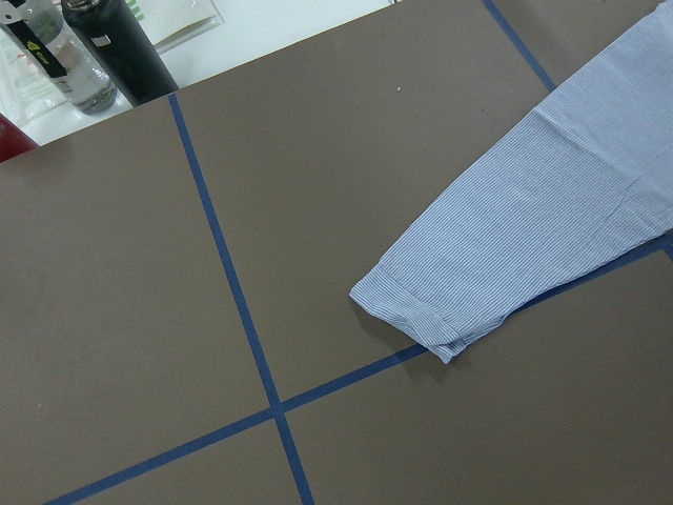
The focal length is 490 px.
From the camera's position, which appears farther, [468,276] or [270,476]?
[468,276]

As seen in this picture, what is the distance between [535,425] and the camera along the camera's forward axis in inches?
16.66

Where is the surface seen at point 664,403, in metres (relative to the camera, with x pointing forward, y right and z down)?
(0.418, 0.281, 0.127)

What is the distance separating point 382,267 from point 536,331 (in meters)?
0.155

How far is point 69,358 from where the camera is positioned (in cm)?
49.3

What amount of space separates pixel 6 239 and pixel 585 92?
2.179 feet

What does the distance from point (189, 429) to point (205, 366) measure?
0.192ft

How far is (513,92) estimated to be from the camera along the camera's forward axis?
1.789 ft

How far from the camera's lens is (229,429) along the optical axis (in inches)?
17.76

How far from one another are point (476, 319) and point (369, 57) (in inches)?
13.24

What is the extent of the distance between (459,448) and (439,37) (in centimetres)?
45.7

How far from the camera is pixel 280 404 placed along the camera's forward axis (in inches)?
17.87

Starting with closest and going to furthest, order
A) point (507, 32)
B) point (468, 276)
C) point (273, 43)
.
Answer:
point (468, 276), point (507, 32), point (273, 43)

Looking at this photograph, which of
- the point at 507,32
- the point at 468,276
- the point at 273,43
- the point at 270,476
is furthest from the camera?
the point at 273,43

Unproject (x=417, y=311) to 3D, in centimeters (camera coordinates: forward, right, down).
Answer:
(45.4, 7.5, 5.3)

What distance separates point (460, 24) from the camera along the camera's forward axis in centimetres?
58.7

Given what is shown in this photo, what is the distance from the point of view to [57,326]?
506mm

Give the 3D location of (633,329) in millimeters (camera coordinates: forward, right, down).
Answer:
(442, 269, 67)

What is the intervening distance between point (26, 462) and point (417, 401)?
37.3cm

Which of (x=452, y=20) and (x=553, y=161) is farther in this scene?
(x=452, y=20)

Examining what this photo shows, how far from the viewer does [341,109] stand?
562 millimetres

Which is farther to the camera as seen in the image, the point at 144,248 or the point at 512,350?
the point at 144,248

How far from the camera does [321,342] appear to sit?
0.470 metres
